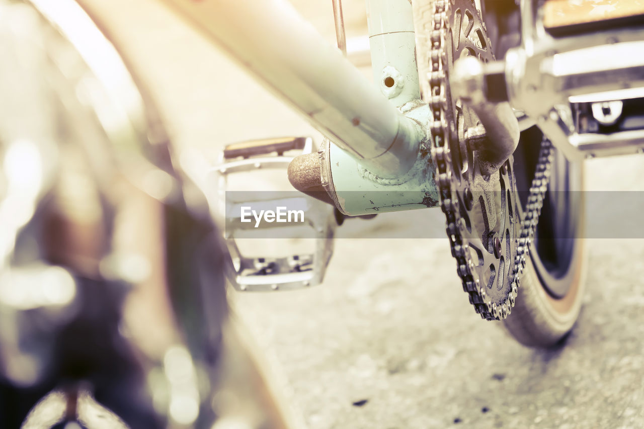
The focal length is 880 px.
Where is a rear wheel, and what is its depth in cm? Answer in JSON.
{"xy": [550, 251], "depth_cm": 76.7}
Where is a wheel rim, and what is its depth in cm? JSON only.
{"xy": [553, 216], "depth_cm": 75.9}
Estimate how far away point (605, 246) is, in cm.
84.8
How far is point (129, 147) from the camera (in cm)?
45.1
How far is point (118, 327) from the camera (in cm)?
44.0
